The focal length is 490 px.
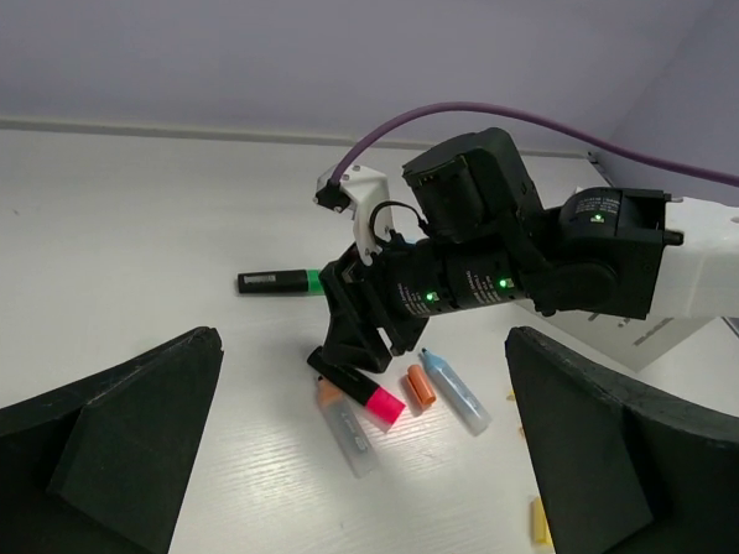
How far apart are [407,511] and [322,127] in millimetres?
554

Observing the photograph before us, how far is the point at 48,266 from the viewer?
462mm

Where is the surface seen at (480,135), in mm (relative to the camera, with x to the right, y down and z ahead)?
(68, -86, 294)

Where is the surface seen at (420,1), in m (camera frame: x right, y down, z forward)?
(0.067, -0.363, 0.637)

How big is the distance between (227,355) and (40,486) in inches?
15.42

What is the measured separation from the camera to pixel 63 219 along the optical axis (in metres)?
0.501

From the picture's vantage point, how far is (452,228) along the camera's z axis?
0.312 meters

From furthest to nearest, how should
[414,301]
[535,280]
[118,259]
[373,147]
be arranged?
[373,147] → [118,259] → [414,301] → [535,280]

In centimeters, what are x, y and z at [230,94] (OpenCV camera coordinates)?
(-18.7, -24.6, 65.9)

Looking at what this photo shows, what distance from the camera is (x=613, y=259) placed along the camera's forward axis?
0.276 meters

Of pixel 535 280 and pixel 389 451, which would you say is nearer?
pixel 535 280

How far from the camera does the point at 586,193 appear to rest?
1.038 feet

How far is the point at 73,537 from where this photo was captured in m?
0.082

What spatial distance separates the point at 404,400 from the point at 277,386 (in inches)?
4.90

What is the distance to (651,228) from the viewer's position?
0.282m

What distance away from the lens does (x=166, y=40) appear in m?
0.581

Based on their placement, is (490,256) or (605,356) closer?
(490,256)

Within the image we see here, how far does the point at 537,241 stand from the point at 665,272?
72mm

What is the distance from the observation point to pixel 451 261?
340 millimetres

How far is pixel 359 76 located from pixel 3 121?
1.460 feet

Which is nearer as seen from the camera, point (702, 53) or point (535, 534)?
point (535, 534)

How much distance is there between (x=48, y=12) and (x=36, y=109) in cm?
12.4

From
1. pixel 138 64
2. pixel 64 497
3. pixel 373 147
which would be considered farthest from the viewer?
pixel 373 147
